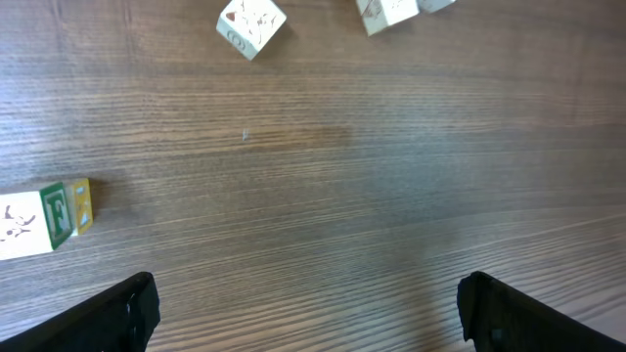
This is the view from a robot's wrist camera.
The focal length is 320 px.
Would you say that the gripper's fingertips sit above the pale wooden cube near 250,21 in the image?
no
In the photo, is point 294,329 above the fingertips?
no
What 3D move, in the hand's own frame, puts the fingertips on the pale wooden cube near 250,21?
left by 3.8cm, up by 7.3cm and forward by 14.4cm
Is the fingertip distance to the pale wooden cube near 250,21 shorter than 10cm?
no
